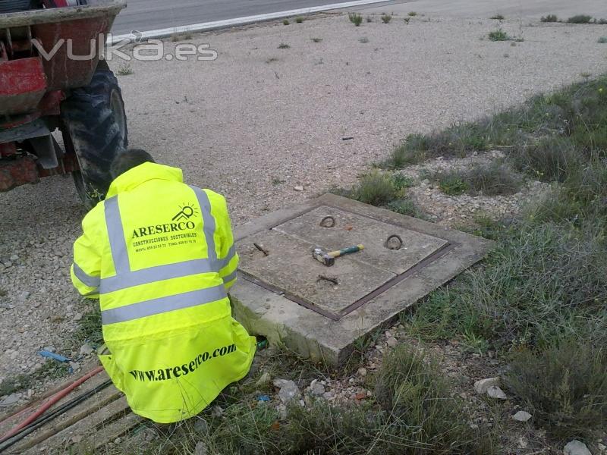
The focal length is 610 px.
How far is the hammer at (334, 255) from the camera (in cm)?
383.2
